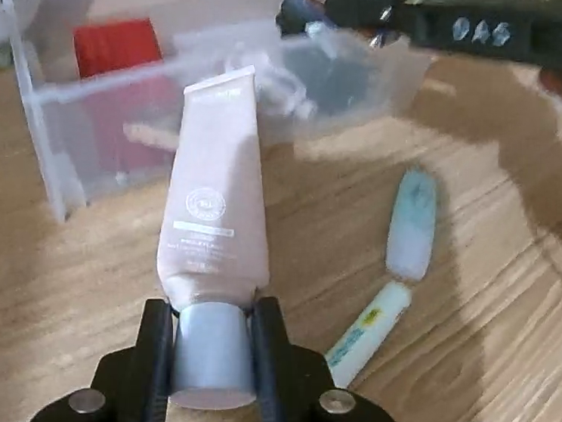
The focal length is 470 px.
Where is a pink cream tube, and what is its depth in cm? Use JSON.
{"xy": [211, 262], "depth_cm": 12.7}
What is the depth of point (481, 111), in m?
0.326
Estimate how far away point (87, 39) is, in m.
0.293
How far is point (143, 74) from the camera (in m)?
0.192
